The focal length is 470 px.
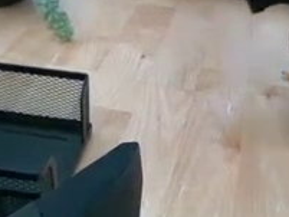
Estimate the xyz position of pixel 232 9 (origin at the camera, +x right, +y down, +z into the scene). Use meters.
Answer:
(0.110, -0.124, 0.570)

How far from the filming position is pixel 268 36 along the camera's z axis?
511mm

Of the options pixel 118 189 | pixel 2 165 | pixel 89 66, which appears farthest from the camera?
pixel 89 66

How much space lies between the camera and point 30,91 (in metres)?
0.361

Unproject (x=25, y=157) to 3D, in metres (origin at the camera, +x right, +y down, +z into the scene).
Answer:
(-0.083, 0.034, 0.348)

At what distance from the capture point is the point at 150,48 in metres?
0.483

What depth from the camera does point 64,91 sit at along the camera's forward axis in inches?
13.88

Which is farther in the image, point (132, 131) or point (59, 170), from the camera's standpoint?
point (132, 131)

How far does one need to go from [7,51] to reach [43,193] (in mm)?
237

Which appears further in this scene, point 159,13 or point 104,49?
point 159,13

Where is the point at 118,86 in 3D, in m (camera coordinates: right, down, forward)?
(-0.022, -0.020, 0.425)

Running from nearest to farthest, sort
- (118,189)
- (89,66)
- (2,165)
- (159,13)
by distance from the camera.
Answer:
(118,189) → (2,165) → (89,66) → (159,13)

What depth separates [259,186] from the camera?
0.327 meters

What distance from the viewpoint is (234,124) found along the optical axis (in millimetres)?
383

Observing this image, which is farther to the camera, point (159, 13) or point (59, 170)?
point (159, 13)

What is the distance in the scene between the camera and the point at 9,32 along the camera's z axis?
1.637 feet

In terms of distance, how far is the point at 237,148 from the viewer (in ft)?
1.180

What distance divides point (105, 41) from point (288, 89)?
0.194 m

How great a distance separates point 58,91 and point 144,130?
2.89 inches

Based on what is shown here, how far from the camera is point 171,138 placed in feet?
1.208

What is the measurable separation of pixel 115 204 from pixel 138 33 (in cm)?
43.1

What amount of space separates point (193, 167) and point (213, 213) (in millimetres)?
45

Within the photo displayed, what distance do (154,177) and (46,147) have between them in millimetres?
84
